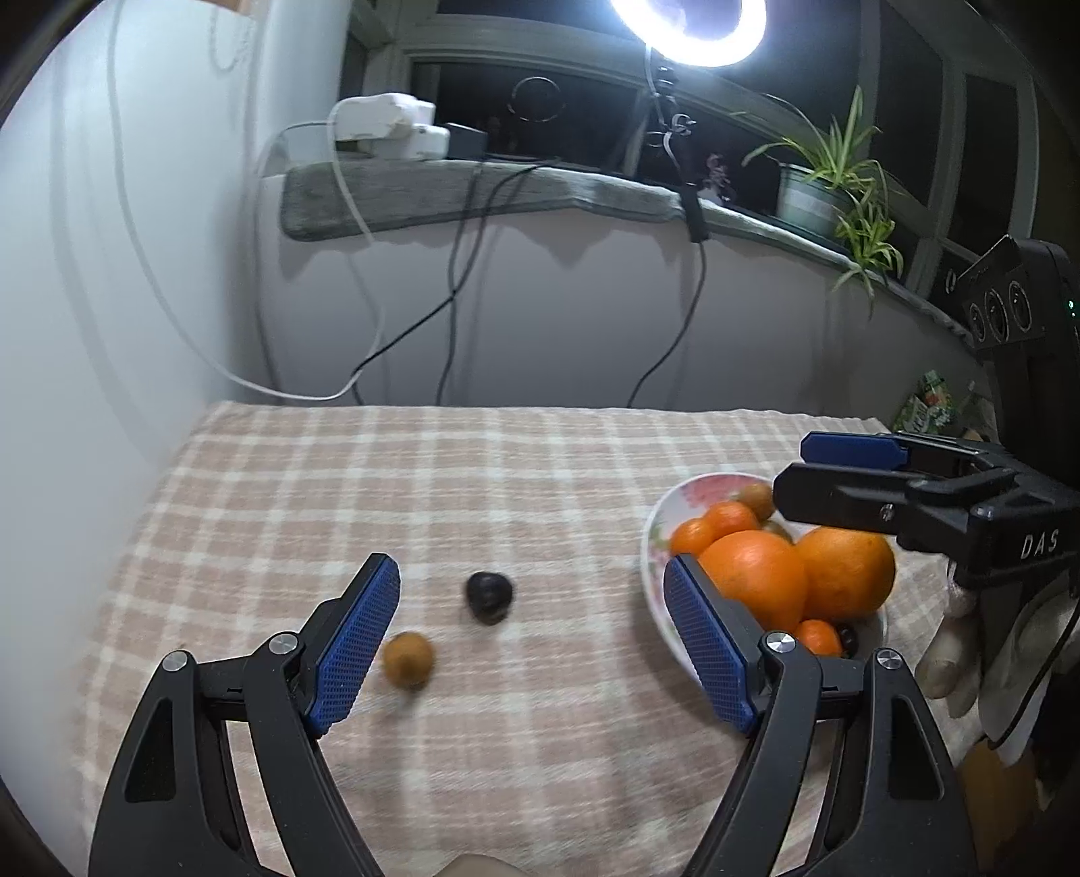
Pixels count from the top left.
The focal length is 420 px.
Operator: Can I get the width of the dark fruit at (489, 591)? No need to be exact. Spell it out.
Robot: two centimetres
Operator: Distance of the dark fruit at (489, 591) from the lens? No need to be exact. Spell it out.
Robot: nineteen centimetres
Operator: Please identify which of the small orange fruit at (692, 537) and the brown fruit at (406, 656) is nearest the camera.
Robot: the brown fruit
